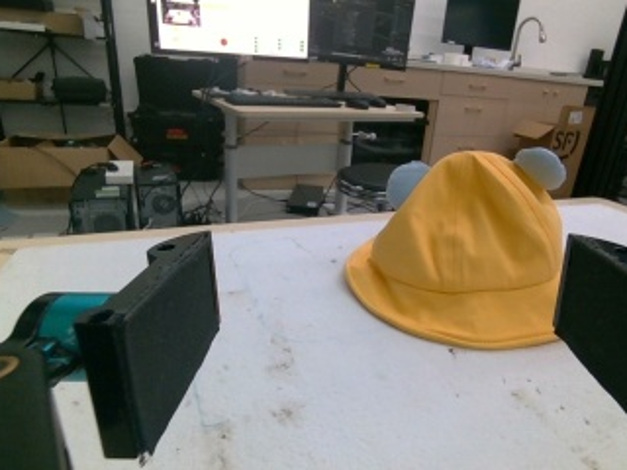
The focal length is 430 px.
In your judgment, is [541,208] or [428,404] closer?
[428,404]

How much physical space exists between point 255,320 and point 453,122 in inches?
114.71

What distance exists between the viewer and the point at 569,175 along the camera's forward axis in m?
2.793

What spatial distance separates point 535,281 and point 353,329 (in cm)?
14.1

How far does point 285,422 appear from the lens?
23.1 cm

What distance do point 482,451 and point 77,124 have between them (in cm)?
315.1

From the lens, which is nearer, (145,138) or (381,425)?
(381,425)

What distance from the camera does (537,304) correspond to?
30.6 centimetres

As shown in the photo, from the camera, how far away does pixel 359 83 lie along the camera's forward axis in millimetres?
2632

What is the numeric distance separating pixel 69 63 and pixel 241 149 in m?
1.645

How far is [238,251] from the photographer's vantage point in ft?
1.380

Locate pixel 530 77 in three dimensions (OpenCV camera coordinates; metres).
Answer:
(1.559, -1.136, 2.936)

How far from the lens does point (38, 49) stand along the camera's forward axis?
105.96 inches

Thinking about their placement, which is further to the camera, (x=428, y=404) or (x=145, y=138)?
(x=145, y=138)

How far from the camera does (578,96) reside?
309.9cm

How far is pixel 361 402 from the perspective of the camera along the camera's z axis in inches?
9.66

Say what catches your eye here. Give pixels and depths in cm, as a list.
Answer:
- hat (469, 255): 31.3 cm

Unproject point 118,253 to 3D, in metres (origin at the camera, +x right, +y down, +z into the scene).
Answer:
(-0.178, 0.017, 0.404)
